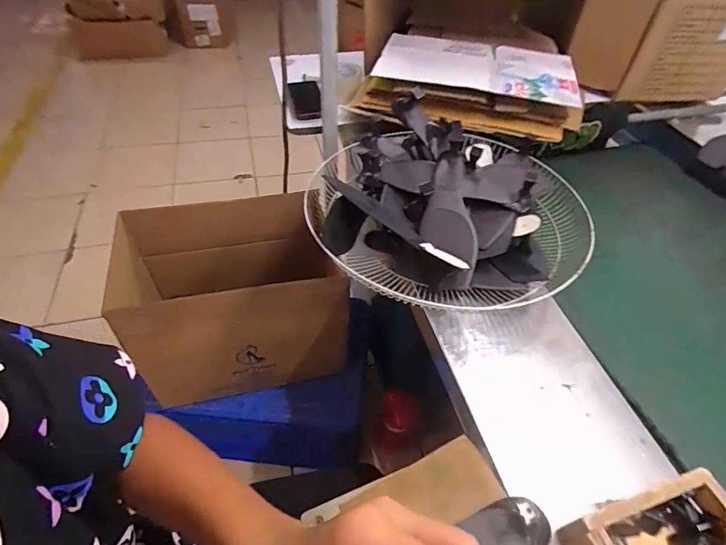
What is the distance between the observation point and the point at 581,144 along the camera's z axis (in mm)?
980

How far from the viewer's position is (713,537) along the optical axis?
381 millimetres

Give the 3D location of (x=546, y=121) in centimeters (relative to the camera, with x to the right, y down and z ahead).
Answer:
(36.4, -30.0, 81.5)

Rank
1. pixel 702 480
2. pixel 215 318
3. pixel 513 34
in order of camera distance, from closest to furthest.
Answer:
1. pixel 702 480
2. pixel 215 318
3. pixel 513 34

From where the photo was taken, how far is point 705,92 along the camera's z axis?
1008 mm

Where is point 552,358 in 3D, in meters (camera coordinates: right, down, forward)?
(0.245, 0.111, 0.530)

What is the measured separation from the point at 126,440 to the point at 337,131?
749mm

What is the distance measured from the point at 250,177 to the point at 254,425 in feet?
4.78

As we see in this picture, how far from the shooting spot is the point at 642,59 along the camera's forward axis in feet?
3.16

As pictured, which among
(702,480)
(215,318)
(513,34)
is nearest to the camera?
(702,480)

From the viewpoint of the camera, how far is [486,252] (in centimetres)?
59.7

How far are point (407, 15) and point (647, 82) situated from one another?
61.4 centimetres

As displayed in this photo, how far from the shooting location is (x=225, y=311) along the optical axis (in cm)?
79.5

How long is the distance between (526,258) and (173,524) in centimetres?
53.9

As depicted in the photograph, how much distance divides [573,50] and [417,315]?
0.92 meters

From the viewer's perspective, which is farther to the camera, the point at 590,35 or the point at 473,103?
the point at 590,35

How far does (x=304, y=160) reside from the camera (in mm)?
1742

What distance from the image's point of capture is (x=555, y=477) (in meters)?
0.47

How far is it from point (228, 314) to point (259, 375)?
0.773ft

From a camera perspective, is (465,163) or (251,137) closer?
(465,163)

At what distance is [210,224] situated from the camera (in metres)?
0.97

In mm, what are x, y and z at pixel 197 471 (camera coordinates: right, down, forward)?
(-135, 162, 334)

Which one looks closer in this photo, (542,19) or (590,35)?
(590,35)
